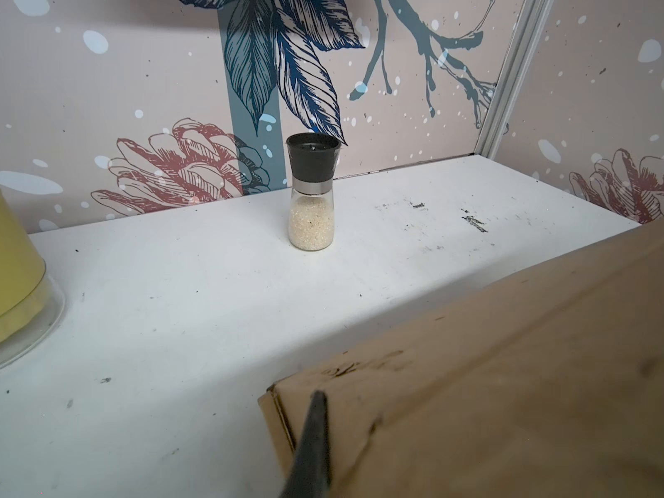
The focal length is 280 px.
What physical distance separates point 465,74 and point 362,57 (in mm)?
284

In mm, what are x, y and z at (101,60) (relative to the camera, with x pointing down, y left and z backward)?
(-225, 295, -348)

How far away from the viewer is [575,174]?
0.621 metres

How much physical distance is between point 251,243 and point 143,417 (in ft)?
0.696

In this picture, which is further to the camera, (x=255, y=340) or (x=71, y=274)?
(x=71, y=274)

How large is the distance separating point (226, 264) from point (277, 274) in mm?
64

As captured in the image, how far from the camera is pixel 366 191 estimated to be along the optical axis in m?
0.524

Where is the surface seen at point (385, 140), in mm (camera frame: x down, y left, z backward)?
(-227, -119, -626)

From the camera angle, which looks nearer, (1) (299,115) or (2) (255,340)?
(2) (255,340)

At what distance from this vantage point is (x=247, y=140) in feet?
1.587

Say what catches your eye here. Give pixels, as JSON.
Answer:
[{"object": "cardboard", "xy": [535, 388]}]

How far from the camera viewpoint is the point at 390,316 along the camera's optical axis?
0.299 metres

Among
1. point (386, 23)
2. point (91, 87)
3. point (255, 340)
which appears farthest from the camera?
point (386, 23)

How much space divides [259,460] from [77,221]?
1.434ft

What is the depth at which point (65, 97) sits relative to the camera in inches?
13.70

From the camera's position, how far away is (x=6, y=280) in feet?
0.694

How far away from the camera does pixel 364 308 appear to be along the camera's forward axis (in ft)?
1.000

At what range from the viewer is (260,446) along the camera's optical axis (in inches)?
7.92
